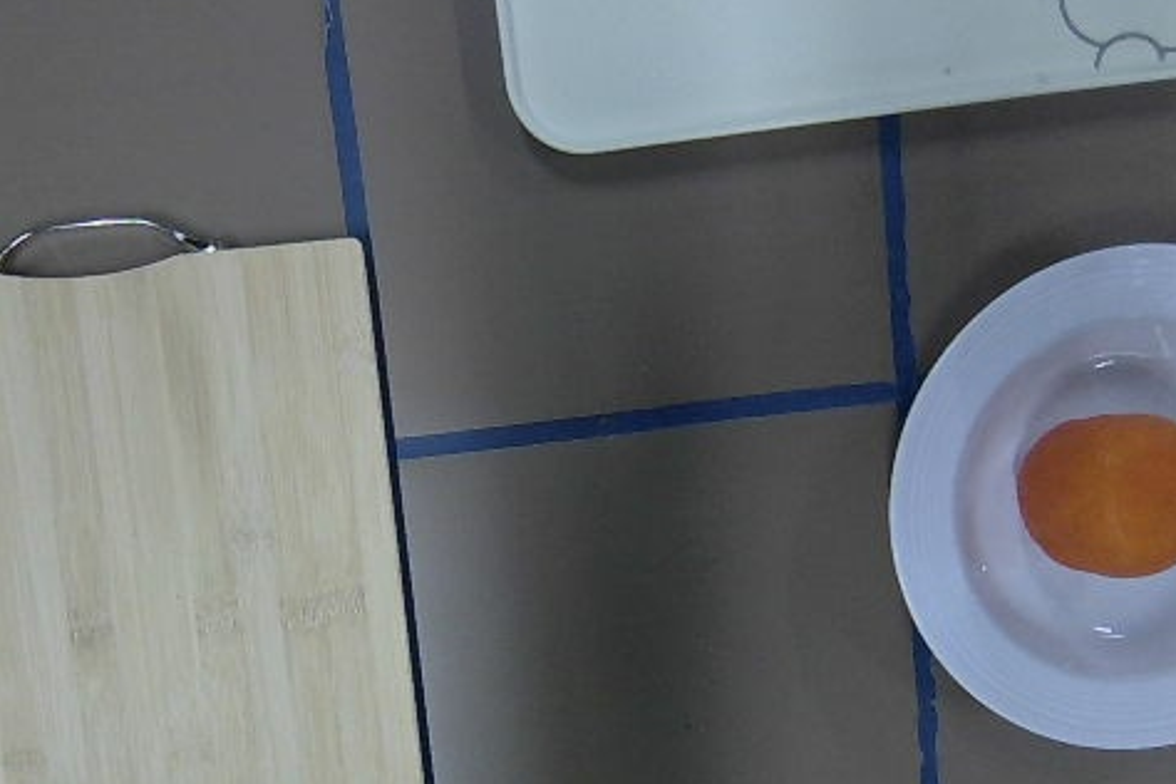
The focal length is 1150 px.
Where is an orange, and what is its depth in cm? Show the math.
Position in the image: (1122, 494)
Edges: (1118, 415), (1118, 576)
Apparent size = 576 − 415 = 161 px
Real size ≈ 6.8 cm
Depth = focal length × real size ÷ apparent size = 1150 × 6.8 ÷ 161 = 48.6 cm
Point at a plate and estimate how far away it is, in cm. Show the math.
Position in the image: (1144, 328)
Edges: (1079, 256), (1079, 743)
Apparent size = 743 − 256 = 487 px
Real size ≈ 21.7 cm
Depth = focal length × real size ÷ apparent size = 1150 × 21.7 ÷ 487 = 51.2 cm
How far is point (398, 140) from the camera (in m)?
0.51
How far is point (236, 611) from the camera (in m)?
0.52
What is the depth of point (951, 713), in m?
0.55
